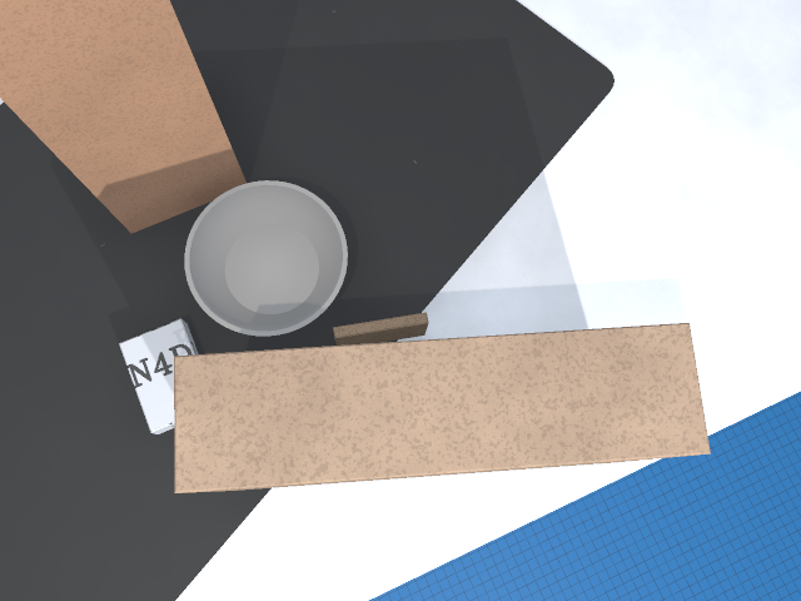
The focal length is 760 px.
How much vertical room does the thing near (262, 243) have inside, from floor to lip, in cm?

2.7 centimetres

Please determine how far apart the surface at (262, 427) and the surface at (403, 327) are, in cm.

14.0 centimetres

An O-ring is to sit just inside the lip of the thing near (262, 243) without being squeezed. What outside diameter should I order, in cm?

9.4 centimetres

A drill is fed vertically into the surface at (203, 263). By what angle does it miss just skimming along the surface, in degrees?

32°

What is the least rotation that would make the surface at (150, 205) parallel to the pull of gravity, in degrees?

0°

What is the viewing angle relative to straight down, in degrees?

14°

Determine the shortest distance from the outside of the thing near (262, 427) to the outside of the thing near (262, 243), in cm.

2.8 centimetres

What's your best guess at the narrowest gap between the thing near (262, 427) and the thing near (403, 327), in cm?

2.3 centimetres

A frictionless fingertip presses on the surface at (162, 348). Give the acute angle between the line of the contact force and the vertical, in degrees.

0°

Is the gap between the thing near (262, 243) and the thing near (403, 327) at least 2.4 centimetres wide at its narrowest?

nope

